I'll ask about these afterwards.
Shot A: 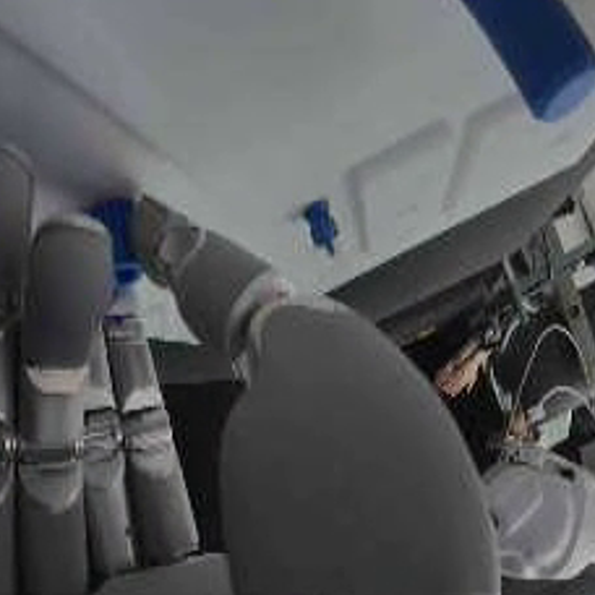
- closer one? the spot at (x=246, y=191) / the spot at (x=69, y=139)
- the spot at (x=69, y=139)
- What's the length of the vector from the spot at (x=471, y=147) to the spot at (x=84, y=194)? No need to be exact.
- about 7 in
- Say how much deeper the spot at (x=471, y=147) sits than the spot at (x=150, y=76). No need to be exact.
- about 4 in
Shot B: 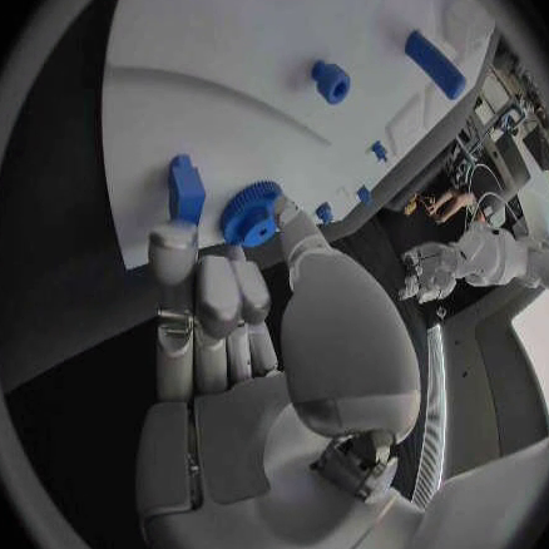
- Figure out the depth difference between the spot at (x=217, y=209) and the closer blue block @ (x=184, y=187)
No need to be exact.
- about 2 in
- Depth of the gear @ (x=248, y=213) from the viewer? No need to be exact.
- about 5 in
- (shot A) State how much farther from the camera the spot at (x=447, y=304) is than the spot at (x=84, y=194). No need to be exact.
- about 47 in
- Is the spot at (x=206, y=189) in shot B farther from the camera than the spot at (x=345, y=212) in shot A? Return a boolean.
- false
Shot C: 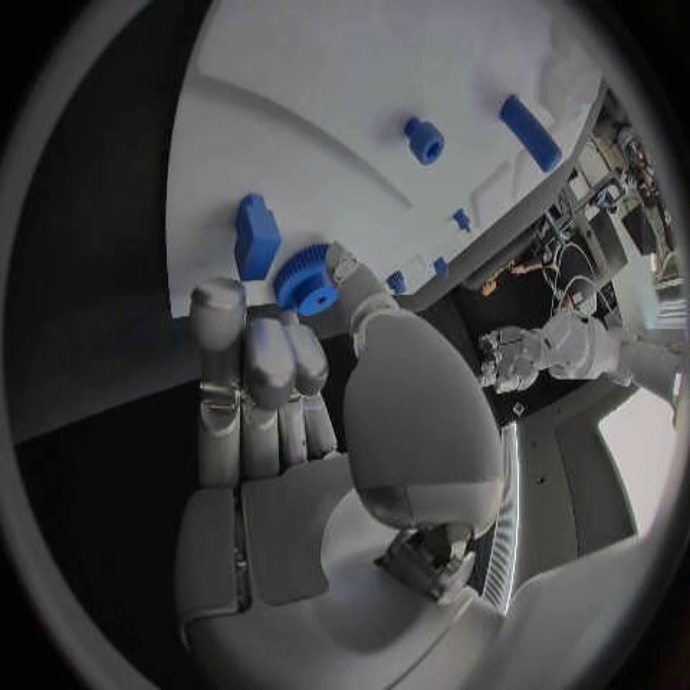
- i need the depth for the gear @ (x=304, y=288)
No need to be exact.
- about 5 in
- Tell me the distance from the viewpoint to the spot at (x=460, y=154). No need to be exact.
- about 4 in
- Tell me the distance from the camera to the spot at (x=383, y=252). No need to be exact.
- about 7 in
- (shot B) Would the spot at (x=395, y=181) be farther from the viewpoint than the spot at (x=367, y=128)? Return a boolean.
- true
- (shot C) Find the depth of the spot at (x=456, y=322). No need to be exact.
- about 88 in
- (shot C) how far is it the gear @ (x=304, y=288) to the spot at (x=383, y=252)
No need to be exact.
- about 4 in
